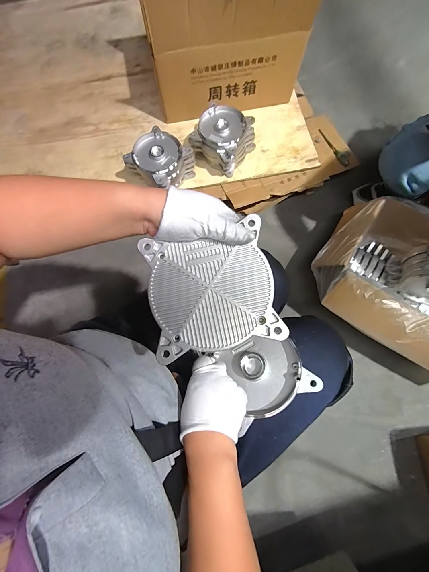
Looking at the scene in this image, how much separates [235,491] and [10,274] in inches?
35.93

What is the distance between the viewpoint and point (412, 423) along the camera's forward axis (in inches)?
27.09

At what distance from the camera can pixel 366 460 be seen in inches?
26.04

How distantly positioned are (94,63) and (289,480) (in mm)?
1461

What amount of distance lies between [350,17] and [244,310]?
1.464 m

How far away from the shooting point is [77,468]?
17.5 centimetres

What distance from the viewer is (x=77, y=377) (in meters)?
0.220

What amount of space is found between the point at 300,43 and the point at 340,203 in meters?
0.458

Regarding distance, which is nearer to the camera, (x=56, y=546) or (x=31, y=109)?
(x=56, y=546)

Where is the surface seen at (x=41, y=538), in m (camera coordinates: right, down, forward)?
(-0.103, 0.150, 0.154)

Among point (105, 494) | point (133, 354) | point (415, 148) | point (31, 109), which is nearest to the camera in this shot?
point (105, 494)

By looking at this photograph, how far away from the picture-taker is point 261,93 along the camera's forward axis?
81.6 centimetres

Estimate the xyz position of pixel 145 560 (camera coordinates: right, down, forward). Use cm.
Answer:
(-4.7, 18.7, 17.6)

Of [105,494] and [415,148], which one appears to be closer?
[105,494]

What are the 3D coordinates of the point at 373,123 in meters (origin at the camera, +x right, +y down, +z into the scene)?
(0.603, -0.615, 0.980)

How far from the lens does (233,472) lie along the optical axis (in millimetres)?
295

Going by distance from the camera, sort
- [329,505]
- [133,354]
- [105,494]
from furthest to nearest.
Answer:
[329,505], [133,354], [105,494]

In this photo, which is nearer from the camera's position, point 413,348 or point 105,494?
point 105,494

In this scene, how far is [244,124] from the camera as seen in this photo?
0.718 m

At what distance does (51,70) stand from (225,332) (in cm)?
118.0

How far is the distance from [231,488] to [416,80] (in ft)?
4.990

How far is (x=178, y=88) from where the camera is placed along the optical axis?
0.757 m

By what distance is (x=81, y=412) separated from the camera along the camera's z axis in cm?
20.1
